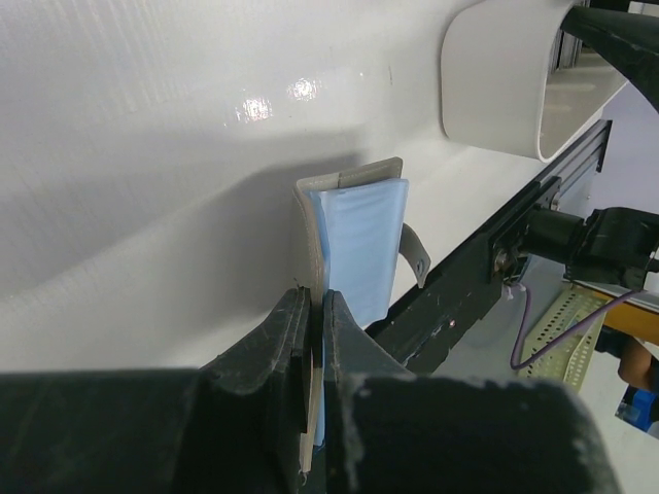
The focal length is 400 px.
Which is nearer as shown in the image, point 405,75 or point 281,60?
point 281,60

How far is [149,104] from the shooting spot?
0.537 feet

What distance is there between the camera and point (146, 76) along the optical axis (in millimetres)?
160

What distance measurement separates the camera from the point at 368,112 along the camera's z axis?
0.256 metres

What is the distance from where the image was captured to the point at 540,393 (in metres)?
0.033

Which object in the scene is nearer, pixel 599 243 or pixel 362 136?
pixel 362 136

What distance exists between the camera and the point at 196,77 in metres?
0.173

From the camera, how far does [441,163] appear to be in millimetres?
340

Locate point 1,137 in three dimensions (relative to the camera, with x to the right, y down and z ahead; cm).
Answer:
(-11.2, -3.8, 13.5)

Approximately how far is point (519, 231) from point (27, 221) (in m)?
0.499

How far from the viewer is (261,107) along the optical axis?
20.1 cm

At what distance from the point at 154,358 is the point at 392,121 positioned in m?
0.207

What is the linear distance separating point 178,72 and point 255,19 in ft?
0.151

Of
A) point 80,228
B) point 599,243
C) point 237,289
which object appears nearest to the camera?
point 80,228

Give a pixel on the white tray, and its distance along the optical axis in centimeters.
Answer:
[494,82], 26.5 centimeters

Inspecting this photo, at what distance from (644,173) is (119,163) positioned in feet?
2.645

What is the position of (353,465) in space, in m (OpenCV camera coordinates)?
(0.001, 0.016, 0.030)

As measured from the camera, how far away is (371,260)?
225mm

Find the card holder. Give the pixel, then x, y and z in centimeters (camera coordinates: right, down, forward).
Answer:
[360,237], at (1.4, -0.7, 21.2)
